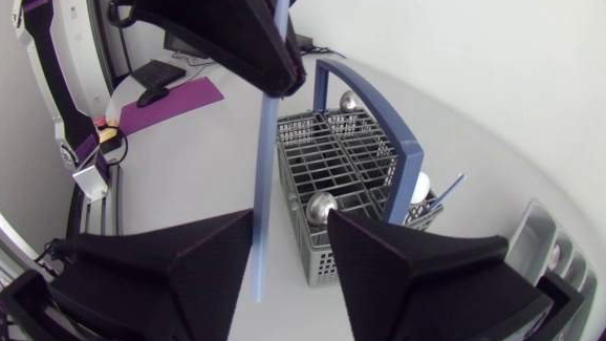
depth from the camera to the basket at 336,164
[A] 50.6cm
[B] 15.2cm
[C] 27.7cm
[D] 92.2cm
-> C
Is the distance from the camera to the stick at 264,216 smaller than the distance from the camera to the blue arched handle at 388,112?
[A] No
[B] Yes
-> B
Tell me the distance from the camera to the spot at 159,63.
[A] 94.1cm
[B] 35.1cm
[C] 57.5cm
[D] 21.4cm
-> A
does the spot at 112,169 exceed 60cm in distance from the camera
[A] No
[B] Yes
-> A
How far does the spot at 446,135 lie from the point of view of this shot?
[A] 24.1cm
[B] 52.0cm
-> B
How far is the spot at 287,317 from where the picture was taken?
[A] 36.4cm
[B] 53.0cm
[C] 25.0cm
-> C
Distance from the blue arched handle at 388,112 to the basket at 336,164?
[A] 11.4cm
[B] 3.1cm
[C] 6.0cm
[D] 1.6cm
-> A
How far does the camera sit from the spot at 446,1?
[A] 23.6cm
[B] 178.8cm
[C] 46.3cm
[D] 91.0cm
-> C
